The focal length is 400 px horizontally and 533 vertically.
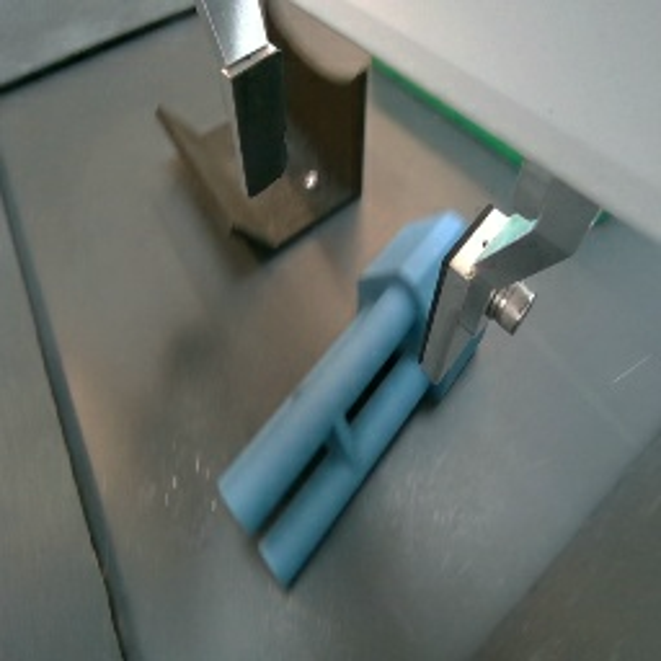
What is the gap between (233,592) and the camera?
0.19m

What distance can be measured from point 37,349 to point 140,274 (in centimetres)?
7.0

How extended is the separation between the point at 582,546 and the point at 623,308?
0.13m

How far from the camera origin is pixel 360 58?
0.39 m

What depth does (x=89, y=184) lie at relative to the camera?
0.32m

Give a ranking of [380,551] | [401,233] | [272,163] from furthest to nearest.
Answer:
[401,233]
[380,551]
[272,163]

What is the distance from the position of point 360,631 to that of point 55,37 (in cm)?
47.1

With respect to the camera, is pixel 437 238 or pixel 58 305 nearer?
pixel 437 238

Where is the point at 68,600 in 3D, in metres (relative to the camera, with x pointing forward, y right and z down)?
(0.170, -0.109, 0.087)

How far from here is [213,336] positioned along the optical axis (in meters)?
0.25

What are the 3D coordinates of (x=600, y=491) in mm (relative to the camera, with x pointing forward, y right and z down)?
(203, 141, 62)

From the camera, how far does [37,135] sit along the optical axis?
35.1 cm

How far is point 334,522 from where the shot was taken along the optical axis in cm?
20.0

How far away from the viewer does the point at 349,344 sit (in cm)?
18.6

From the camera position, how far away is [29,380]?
0.727 ft

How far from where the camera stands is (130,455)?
8.60 inches

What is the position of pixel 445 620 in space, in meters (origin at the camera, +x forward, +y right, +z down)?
(0.179, 0.055, 0.098)

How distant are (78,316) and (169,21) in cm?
29.7

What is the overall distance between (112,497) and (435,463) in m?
0.17

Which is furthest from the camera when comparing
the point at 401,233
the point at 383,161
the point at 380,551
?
the point at 383,161

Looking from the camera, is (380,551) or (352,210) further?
(352,210)

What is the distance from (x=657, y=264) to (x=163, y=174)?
1.185 feet

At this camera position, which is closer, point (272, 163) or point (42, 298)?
point (272, 163)
